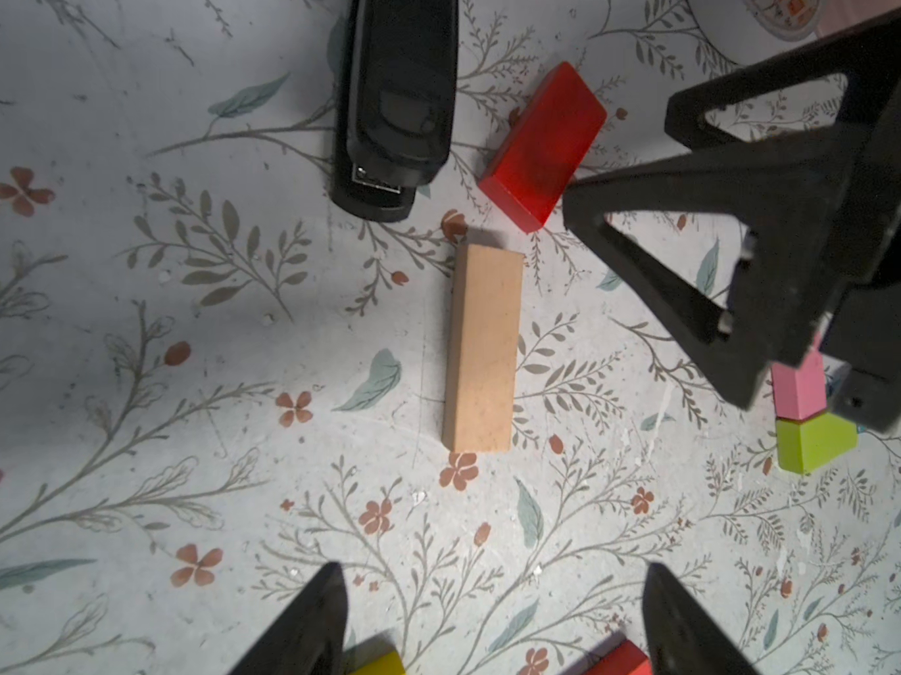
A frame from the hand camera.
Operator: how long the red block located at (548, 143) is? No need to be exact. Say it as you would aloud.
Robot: six centimetres
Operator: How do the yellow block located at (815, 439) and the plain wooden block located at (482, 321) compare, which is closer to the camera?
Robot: the plain wooden block
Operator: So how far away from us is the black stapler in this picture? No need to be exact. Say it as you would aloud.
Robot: twelve centimetres
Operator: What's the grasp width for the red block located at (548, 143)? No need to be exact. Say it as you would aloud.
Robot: three centimetres
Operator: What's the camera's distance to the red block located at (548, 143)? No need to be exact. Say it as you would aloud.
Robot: eighteen centimetres
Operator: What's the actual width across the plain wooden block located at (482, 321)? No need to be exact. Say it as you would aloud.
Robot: three centimetres
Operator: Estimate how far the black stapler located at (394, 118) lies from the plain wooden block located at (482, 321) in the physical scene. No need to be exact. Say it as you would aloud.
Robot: seven centimetres
